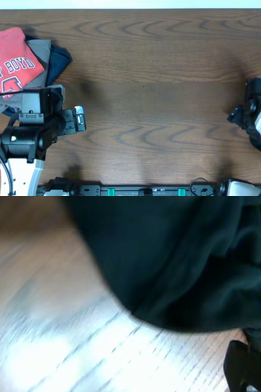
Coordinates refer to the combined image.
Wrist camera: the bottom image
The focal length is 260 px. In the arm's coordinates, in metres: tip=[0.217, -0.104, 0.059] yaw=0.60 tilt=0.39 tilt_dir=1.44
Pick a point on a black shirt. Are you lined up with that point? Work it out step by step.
Black shirt: at (202, 221)
Where the gripper would land: (65, 308)
Offset right in the picture ≈ 0.091 m
Offset up in the picture ≈ 0.054 m
Picture right, in the arm's axes = (cos(yaw), sin(yaw)) = (cos(0.60), sin(0.60)) = (0.825, 0.565)
Picture up, in the arm's axes = (-sin(yaw), cos(yaw)) = (-0.565, 0.825)
Move = offset right × picture right + offset up × picture up = 0.091 × (0.825, 0.565) + 0.054 × (-0.565, 0.825) = (0.045, 0.096) m
Target = tip + move = (0.217, -0.104) + (0.045, 0.096) = (0.262, -0.008) m
Length of the move = √(0.045² + 0.096²) = 0.106 m
Lined up (within 0.02 m)? 0.106 ≥ 0.02, so no
